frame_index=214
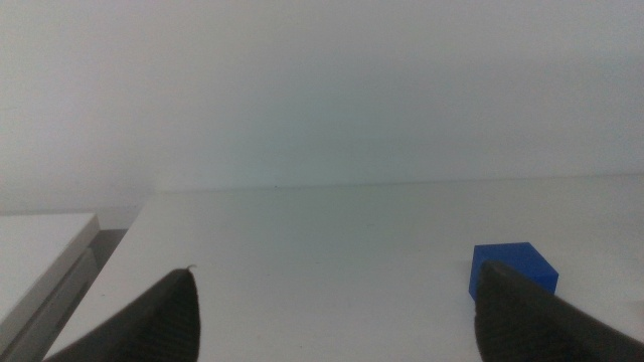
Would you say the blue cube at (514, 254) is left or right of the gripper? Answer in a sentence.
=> The answer is right.
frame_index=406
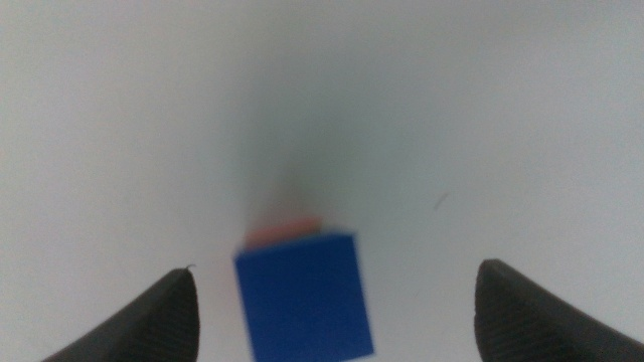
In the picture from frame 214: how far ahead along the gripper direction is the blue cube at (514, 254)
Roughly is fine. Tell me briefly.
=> 24 cm or so.
